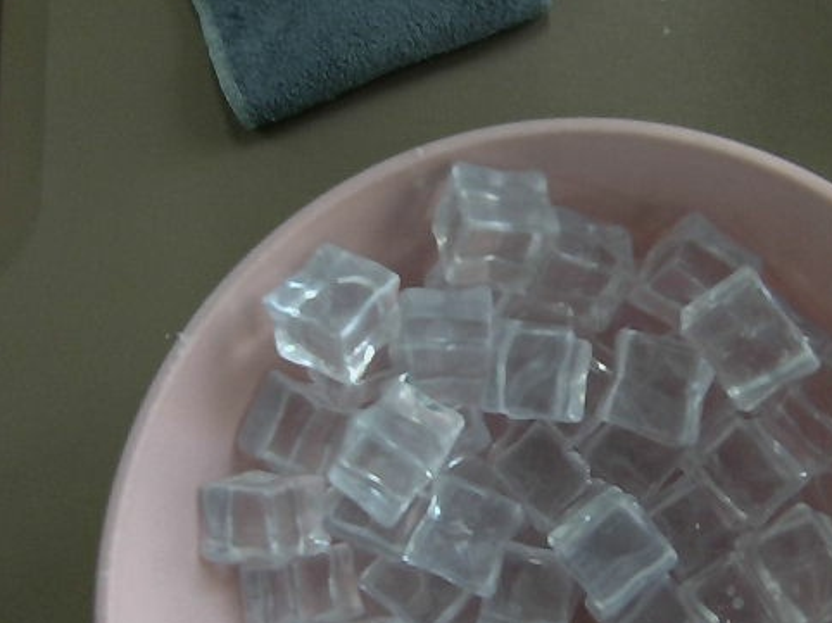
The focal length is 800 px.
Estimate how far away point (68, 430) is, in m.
0.286
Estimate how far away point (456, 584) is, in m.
0.208
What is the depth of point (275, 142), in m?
0.299
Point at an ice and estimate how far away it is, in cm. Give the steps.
Pixel: (332, 311)
Opposite edges: (276, 288), (392, 336)
Size in pixels = sqrt((392 - 276)^2 + (336 - 288)^2) = 126 px
Physical size ≈ 3.0 cm
Distance = focal length * physical size / size in pixels = 800 * 3.0 / 126 = 19.0 cm
